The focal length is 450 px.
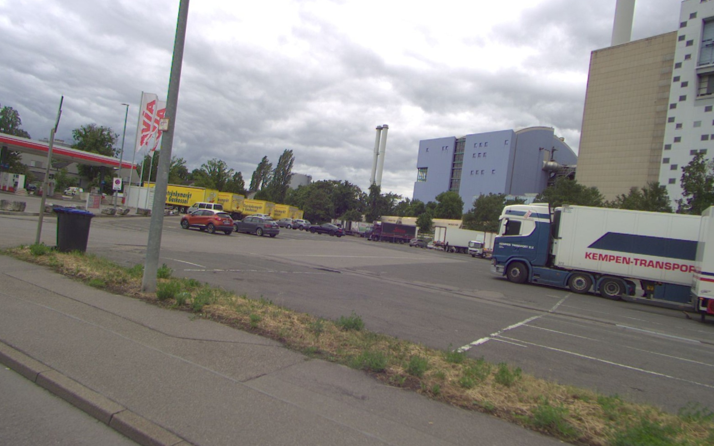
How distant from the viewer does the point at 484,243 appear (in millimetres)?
67073

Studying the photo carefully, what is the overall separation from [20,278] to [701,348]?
15.0m

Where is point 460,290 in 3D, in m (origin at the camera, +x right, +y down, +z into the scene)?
(3.99, 2.52, 17.44)

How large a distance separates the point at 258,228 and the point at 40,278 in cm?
2733

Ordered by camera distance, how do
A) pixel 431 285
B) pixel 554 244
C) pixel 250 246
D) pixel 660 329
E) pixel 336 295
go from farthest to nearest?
1. pixel 250 246
2. pixel 554 244
3. pixel 431 285
4. pixel 660 329
5. pixel 336 295

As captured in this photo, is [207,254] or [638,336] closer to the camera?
[638,336]

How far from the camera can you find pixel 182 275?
9.78 metres

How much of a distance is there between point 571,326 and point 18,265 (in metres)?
12.2

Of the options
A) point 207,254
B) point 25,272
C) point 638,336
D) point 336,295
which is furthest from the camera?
point 207,254

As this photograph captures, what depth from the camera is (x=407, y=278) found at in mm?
19211

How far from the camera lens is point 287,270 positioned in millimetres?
14953

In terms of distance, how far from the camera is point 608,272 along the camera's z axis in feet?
67.6

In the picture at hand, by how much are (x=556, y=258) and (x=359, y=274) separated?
34.5 ft

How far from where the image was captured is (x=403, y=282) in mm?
17322

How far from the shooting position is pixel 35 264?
8.36 meters

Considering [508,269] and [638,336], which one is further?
[508,269]

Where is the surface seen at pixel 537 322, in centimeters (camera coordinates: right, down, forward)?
(439, 234, 1102)

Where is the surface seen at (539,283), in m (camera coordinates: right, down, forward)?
(8.85, 2.82, 21.96)

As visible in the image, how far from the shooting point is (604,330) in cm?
1181

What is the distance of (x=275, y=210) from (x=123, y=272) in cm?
6992

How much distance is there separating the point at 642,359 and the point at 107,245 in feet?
46.6

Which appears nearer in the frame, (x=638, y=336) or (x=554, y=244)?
(x=638, y=336)

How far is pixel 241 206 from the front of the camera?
221ft
